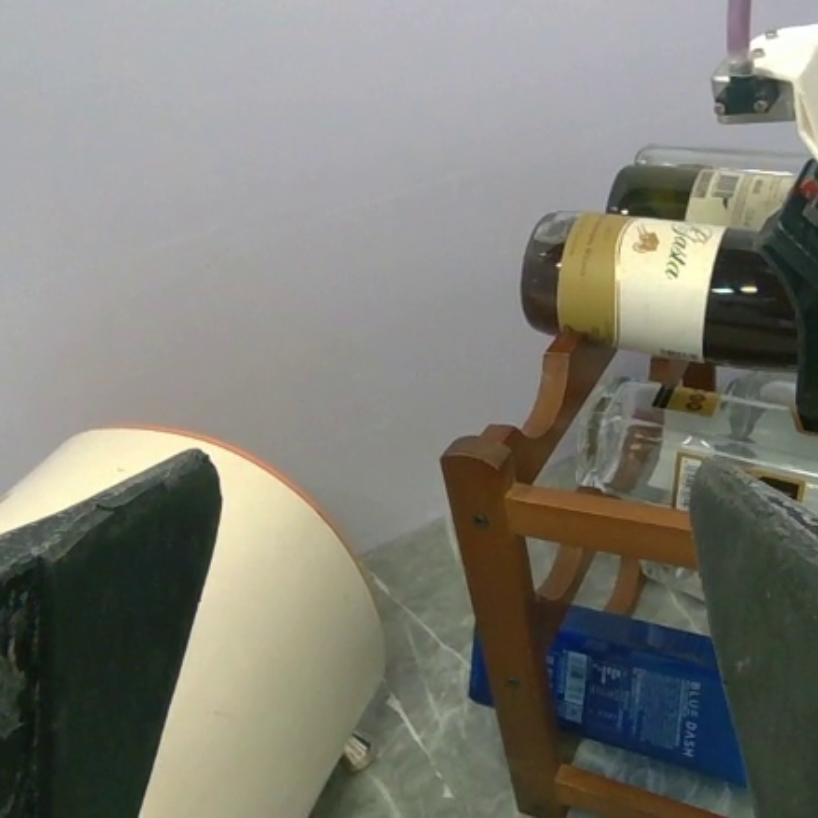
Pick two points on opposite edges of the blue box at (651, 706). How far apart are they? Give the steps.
Actual size ≈ 7.2 cm
Edge pixels: (637, 751), (676, 629)
Size in pixels = √((676 − 637)² + (751 − 629)²) = 128 px
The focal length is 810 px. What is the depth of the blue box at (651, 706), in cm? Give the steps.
Distance = focal length × actual size ÷ size in pixels = 810 × 7.2 ÷ 128 = 45.6 cm
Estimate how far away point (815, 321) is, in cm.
36.6
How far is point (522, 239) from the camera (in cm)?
68.7
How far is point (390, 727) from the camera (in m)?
0.552
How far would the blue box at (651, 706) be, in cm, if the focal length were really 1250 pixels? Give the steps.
Distance = focal length × actual size ÷ size in pixels = 1250 × 7.2 ÷ 128 = 70.3 cm
